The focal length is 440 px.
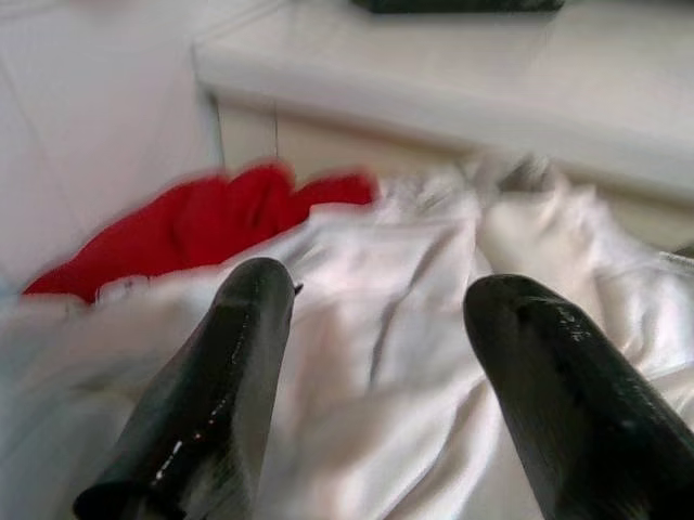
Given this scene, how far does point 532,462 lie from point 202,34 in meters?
0.436

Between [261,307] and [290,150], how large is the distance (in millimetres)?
393

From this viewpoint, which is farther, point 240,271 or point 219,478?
point 240,271

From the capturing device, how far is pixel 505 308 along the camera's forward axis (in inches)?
3.29

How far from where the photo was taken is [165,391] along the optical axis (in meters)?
0.061

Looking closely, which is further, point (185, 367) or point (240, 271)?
point (240, 271)

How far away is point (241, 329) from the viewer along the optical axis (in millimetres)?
70

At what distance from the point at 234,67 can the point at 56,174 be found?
0.611ft

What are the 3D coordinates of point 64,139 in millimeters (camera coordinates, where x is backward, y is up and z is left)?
(-293, 78, 190)

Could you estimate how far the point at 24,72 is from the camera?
0.842ft

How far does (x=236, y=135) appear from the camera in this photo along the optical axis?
462 millimetres

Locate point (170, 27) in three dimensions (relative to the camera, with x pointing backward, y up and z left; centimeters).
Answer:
(-36.1, 18.9, 14.6)

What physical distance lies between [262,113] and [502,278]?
1.266 ft

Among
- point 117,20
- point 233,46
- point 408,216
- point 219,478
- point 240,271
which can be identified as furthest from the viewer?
point 233,46

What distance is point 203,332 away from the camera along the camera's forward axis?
0.235 ft

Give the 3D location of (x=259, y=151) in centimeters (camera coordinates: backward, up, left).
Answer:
(-46.5, 11.1, 9.3)

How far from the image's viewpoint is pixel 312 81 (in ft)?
1.281

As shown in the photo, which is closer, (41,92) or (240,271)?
(240,271)

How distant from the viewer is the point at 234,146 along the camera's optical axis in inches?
18.62

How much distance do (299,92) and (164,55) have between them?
0.383 ft

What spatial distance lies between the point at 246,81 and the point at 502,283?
383 mm

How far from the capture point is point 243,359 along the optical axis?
0.066 meters

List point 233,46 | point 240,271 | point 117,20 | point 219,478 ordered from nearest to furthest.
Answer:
point 219,478, point 240,271, point 117,20, point 233,46
